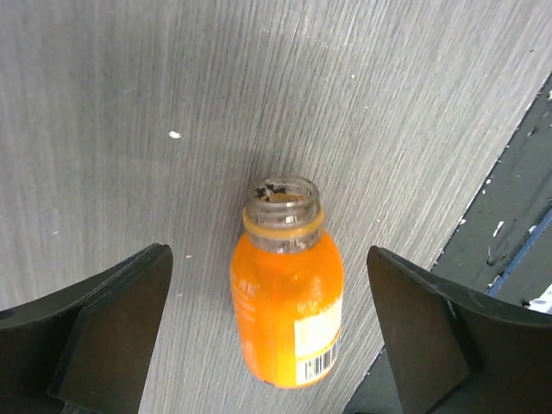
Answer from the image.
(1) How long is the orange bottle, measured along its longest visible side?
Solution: roughly 11.1 centimeters
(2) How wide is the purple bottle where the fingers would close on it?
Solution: I don't see the purple bottle anywhere in the frame.
